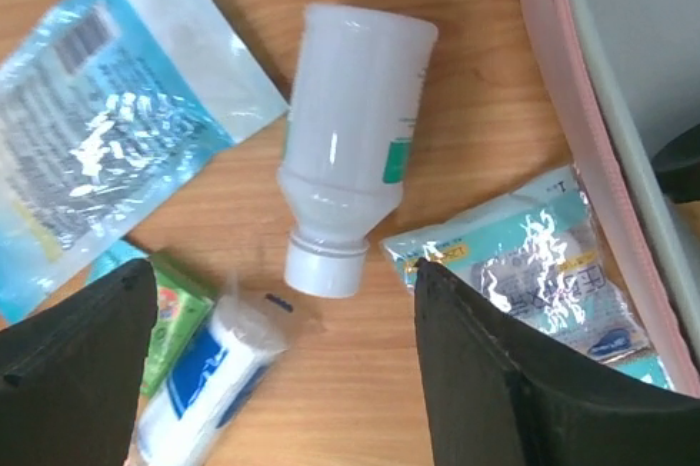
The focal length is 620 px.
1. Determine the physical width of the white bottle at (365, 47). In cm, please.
Just about 4.0 cm.
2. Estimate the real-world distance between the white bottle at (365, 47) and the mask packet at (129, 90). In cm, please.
Just about 10.4 cm.
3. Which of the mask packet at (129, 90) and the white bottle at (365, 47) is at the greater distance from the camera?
I'd go with the mask packet.
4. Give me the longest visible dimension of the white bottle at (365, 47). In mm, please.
Maybe 98 mm.
